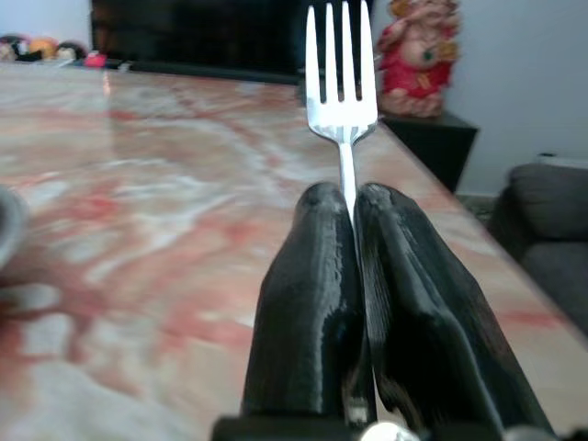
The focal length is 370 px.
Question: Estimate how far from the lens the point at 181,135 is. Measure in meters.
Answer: 0.48 m

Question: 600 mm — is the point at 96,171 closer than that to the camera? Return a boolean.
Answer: True

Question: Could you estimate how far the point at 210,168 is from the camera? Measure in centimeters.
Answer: 39 cm

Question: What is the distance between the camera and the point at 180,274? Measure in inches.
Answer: 9 in

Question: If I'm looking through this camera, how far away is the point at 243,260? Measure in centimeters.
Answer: 25 cm

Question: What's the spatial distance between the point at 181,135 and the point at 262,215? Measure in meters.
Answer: 0.23 m

